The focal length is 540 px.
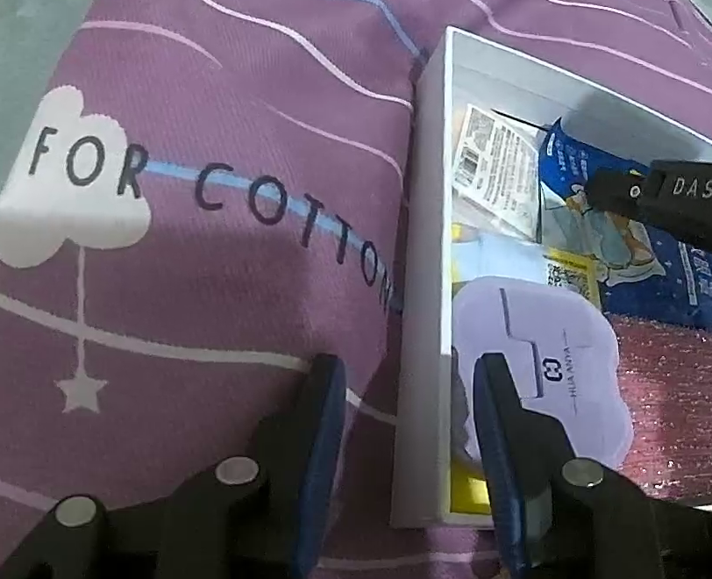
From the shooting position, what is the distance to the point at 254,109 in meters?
0.15

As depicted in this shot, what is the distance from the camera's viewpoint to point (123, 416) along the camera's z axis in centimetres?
10.6

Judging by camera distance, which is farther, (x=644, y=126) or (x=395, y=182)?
(x=644, y=126)

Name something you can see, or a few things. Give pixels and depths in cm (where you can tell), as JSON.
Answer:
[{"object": "purple blanket", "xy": [235, 79], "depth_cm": 15.5}, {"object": "white label", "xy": [490, 167], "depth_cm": 21.8}, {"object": "lilac cloud-shaped pack", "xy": [551, 368], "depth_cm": 14.4}, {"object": "white box", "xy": [422, 289], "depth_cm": 15.8}, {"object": "blue eye-mask pack", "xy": [595, 219]}, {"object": "pink glittery pouch", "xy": [674, 403], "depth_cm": 18.4}]

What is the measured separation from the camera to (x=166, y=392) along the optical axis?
4.40 inches

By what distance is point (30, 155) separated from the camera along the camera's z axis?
12.3 centimetres

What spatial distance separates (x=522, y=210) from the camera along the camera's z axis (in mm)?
215

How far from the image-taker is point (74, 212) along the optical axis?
120 millimetres

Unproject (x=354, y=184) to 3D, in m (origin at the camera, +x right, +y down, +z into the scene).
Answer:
(-0.001, -0.032, 0.161)

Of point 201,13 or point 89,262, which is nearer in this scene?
point 89,262

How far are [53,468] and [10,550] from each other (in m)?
0.02

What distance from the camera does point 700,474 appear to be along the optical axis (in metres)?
0.17

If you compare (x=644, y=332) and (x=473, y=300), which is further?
(x=644, y=332)

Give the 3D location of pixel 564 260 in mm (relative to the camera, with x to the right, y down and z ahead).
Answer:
(77, -10, 190)

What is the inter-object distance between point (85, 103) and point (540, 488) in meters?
0.14

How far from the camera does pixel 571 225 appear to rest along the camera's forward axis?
0.22 m

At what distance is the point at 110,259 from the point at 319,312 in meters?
0.05

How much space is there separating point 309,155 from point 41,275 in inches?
3.27
